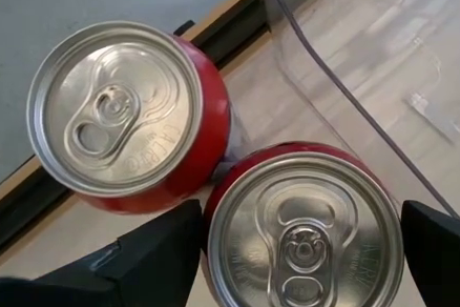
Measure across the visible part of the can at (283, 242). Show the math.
Physical size ≈ 5.4 cm
Endpoints: (208, 242), (401, 242)
Apparent size = 401 - 208 = 193 px
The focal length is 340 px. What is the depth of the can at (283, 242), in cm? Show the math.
Depth = focal length × physical size / apparent size = 340 × 5.4 / 193 = 9.5 cm
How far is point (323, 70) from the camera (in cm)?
22.2
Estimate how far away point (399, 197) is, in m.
0.211
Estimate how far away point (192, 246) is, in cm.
9.4
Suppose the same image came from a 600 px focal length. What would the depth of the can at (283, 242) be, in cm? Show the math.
Depth = focal length × physical size / apparent size = 600 × 5.4 / 193 = 16.8 cm
